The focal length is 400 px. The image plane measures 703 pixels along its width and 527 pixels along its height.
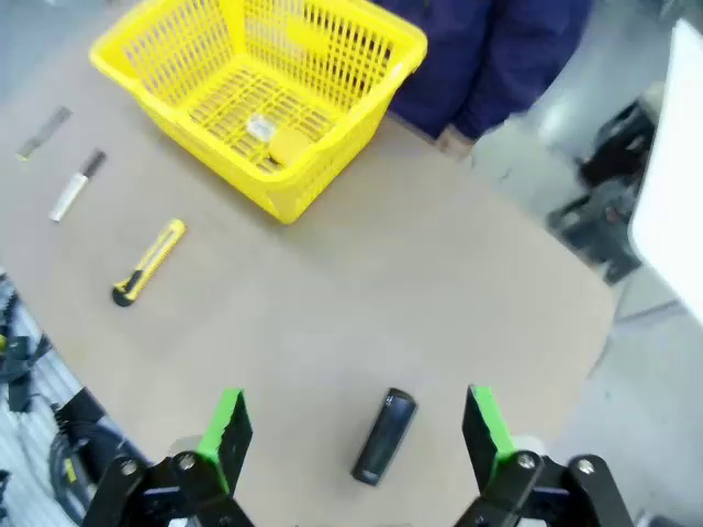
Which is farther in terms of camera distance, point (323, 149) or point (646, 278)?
point (646, 278)

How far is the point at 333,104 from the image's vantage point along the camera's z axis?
0.56 m

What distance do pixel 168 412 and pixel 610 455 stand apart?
1.73 m

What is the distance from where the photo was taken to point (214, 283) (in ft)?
1.64

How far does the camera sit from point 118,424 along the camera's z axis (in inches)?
17.24

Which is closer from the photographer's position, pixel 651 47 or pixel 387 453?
pixel 387 453

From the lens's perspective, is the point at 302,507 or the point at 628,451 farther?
the point at 628,451

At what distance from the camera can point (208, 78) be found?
566 mm

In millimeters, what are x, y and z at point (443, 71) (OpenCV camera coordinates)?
(154, -339, 603)

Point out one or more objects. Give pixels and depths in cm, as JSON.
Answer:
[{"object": "stapler", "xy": [385, 436], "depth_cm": 41.7}]

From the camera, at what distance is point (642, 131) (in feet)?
4.36

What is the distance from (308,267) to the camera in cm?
51.3

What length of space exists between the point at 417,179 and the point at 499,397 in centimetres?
32.3

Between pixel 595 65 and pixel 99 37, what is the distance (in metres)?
2.61

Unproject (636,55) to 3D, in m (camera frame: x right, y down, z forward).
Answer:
(2.074, -1.584, 2.049)

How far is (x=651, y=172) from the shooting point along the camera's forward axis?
2.088 feet

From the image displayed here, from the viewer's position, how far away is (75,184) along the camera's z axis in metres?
0.52

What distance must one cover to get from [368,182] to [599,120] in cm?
200.4
